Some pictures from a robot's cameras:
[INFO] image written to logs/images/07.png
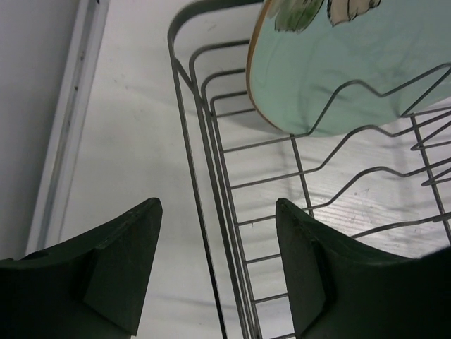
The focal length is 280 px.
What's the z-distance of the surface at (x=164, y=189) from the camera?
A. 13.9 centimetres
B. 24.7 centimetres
B.
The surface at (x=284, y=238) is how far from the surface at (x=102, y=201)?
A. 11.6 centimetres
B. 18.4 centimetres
B.
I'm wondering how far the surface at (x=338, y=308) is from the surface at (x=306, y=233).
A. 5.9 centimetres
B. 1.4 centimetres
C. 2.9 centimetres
C.
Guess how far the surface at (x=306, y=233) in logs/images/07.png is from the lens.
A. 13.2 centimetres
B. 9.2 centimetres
B.
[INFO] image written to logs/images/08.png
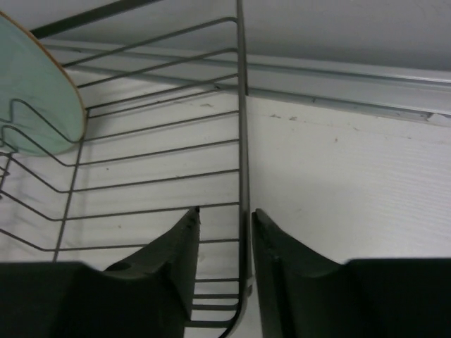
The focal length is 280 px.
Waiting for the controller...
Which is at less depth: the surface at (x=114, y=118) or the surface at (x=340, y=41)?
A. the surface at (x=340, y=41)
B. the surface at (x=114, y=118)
A.
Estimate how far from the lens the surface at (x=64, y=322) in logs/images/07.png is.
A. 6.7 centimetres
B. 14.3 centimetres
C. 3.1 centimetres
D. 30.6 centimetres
A.
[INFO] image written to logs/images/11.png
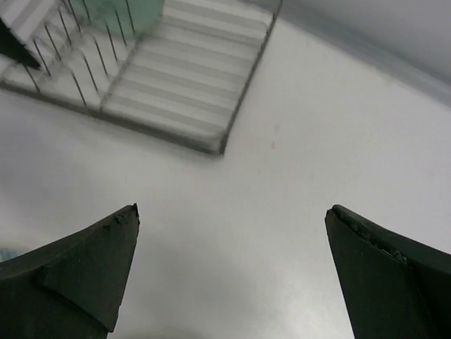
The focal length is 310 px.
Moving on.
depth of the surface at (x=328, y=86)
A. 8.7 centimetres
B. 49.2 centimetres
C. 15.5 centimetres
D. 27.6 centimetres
B.
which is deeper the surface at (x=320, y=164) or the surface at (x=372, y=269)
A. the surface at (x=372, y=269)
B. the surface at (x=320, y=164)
B.
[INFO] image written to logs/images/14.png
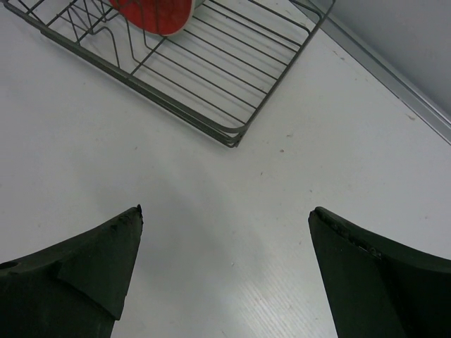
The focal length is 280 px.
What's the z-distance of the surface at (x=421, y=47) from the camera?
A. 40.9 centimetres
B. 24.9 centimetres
A.
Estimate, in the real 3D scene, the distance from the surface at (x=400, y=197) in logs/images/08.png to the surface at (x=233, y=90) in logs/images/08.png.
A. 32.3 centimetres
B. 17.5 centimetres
B.
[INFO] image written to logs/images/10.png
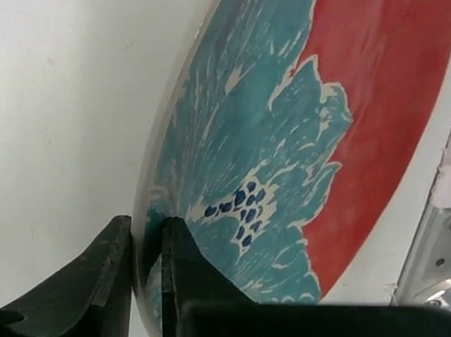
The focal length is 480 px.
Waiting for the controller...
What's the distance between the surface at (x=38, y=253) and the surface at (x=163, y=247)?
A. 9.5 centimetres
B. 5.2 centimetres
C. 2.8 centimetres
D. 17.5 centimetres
D.
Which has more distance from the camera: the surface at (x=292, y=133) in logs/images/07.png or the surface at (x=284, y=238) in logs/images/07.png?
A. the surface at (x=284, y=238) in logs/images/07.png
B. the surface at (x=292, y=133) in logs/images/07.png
B.
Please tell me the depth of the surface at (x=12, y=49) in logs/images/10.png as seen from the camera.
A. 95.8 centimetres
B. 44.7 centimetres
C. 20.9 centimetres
C.
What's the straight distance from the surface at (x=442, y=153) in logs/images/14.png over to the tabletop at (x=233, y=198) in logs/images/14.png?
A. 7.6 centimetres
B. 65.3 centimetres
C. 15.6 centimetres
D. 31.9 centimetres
D.
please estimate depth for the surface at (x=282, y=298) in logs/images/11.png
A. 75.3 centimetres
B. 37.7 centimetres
B.
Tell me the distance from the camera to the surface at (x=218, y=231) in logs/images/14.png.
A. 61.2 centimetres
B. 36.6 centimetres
B.
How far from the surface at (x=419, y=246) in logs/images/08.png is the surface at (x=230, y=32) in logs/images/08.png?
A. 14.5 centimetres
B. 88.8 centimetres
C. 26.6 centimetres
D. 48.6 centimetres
C.
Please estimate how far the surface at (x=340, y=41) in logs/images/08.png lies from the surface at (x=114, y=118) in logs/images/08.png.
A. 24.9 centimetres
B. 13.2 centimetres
A.
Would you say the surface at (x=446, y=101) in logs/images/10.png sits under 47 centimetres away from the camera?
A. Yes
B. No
A.
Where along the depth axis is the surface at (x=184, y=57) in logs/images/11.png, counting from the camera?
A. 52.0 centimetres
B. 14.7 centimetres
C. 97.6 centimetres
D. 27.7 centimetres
A.
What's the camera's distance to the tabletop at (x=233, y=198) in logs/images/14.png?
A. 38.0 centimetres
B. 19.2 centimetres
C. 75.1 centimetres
A.
